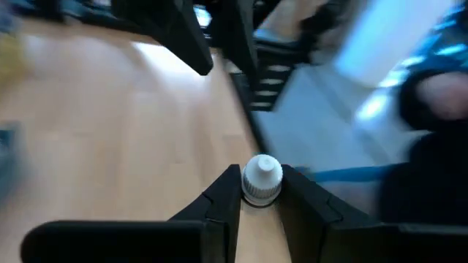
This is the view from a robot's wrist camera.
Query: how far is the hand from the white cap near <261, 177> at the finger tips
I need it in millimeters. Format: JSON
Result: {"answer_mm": 23}
